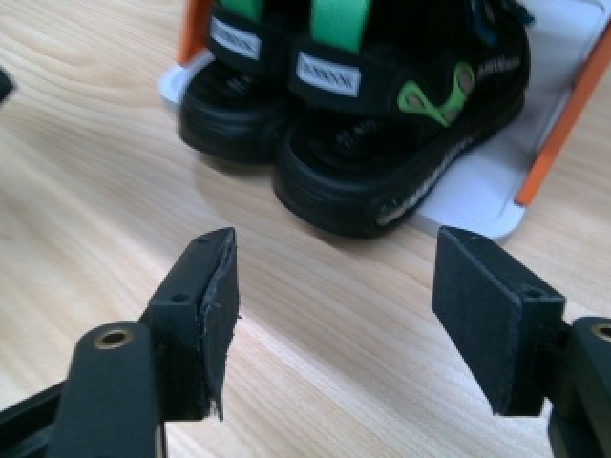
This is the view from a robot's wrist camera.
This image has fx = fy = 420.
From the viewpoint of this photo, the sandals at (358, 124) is 200 mm away.
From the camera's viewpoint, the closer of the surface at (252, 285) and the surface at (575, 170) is the surface at (252, 285).
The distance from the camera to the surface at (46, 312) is 199 mm.
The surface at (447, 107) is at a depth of 187 mm.
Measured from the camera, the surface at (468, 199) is 218 mm away.
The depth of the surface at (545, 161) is 199 mm.
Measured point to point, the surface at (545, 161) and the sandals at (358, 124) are 92 mm apart.
